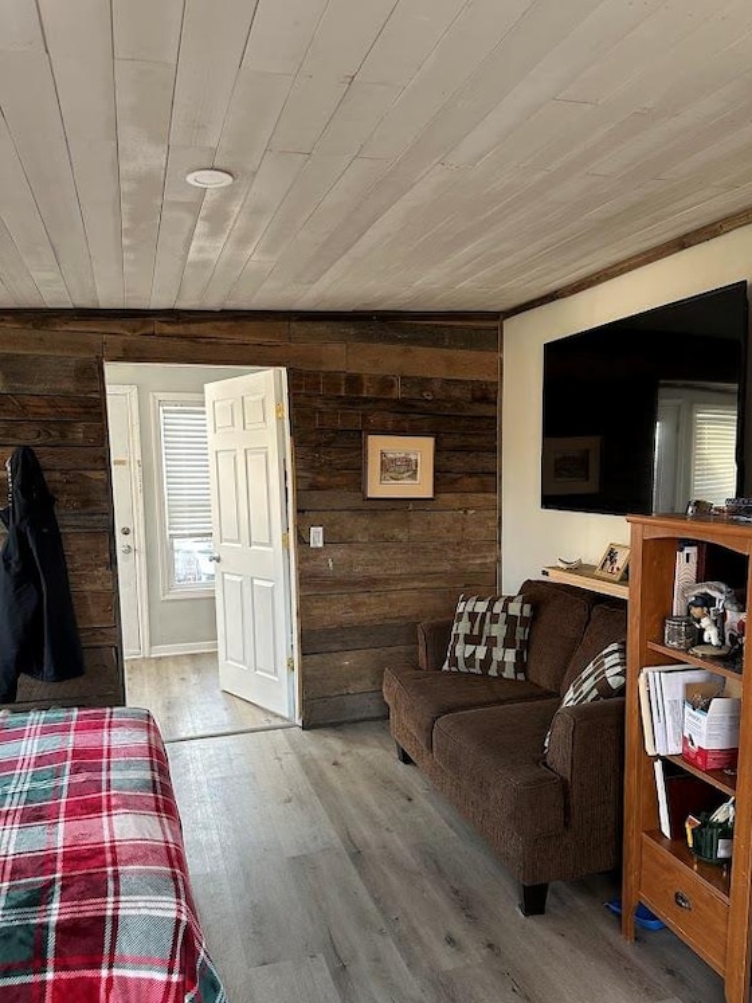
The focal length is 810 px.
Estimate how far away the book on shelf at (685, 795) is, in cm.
249.4
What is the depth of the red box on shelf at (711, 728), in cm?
220.3
